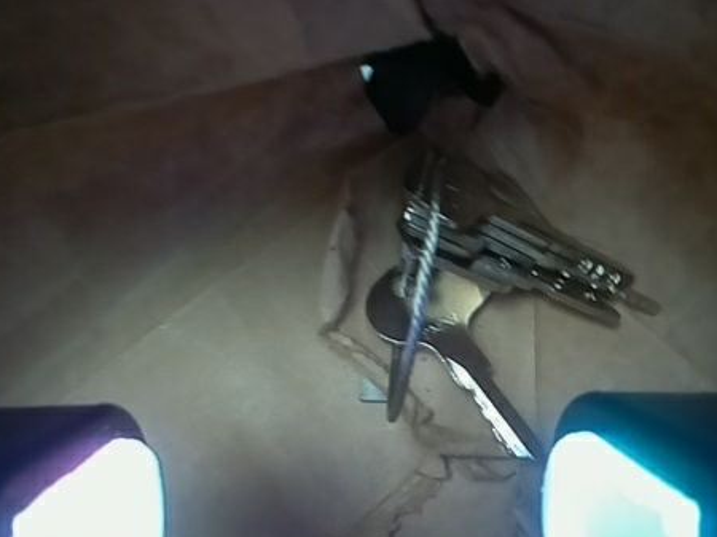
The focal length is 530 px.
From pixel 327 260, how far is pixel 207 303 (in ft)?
0.099

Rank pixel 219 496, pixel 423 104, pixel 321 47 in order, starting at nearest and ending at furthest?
pixel 321 47 < pixel 219 496 < pixel 423 104

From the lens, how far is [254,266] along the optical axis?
0.417ft

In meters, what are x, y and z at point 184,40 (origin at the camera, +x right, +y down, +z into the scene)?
(-0.026, -0.035, 0.077)

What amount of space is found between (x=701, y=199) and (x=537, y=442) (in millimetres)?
60

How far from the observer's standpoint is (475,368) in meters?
0.114

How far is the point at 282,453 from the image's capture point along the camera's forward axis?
11.1 centimetres

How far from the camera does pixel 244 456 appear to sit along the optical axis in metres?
0.111

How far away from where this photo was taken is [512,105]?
0.116 m

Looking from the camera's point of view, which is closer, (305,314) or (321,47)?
(321,47)

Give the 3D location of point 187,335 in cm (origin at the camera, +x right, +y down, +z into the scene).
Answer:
(-4.0, 1.6, 12.1)

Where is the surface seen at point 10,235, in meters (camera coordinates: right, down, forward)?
(-0.078, -0.007, 0.112)

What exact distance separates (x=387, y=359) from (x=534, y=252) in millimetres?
41

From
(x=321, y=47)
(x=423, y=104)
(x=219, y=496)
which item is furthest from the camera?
(x=423, y=104)

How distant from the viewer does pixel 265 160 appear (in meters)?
0.133

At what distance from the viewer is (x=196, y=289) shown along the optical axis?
12.5 centimetres

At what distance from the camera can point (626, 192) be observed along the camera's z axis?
116 mm

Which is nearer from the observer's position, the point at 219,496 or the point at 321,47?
the point at 321,47

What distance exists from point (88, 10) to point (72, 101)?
23 millimetres

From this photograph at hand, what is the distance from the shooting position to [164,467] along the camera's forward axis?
11.1 cm

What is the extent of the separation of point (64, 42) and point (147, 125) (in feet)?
0.137

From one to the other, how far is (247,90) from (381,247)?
0.162ft

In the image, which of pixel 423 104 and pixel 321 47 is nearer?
pixel 321 47
